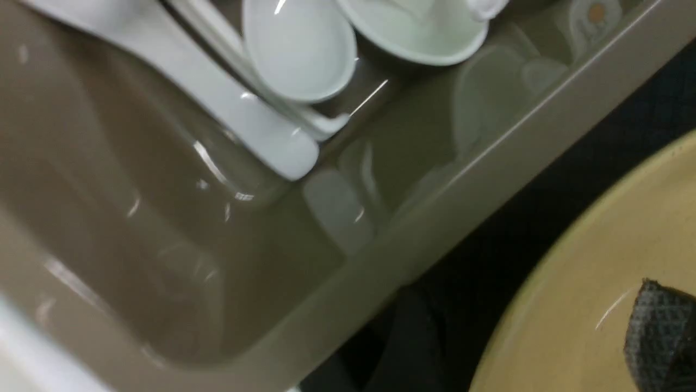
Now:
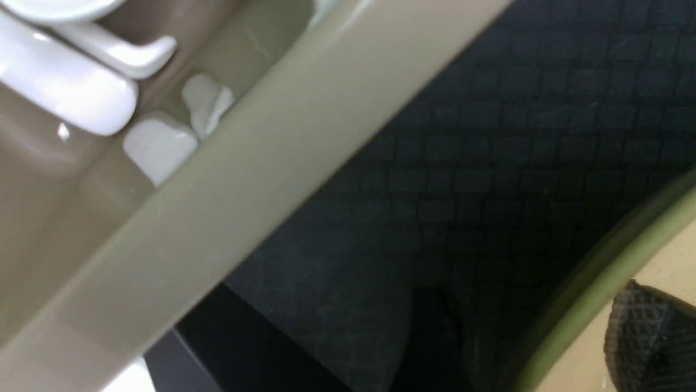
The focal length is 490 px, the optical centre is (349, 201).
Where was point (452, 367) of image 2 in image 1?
on the gripper
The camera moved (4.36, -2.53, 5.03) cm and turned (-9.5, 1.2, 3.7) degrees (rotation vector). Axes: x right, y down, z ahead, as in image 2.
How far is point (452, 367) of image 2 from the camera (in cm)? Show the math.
Match in image 1: it moves with the camera, so can't triangulate
Depth ≈ 8.3 cm
